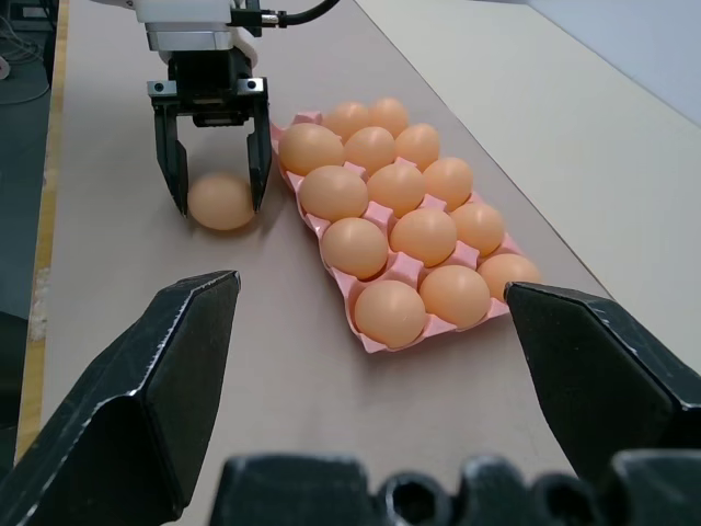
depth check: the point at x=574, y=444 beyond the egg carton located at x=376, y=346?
no
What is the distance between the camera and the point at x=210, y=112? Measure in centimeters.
about 29.4 cm
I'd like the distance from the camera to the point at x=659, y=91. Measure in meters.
about 0.580 m
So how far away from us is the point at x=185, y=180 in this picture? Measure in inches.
about 11.7 in
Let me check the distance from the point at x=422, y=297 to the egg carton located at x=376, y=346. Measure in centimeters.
about 4.7 cm
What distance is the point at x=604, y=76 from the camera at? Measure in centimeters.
about 63.7 cm
